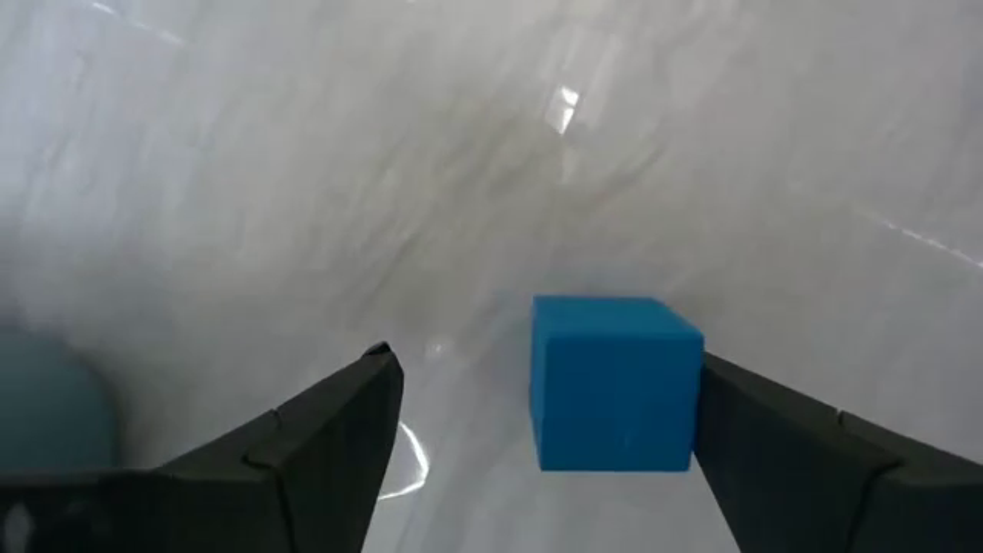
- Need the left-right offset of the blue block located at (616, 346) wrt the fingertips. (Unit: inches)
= 0.5 to the right
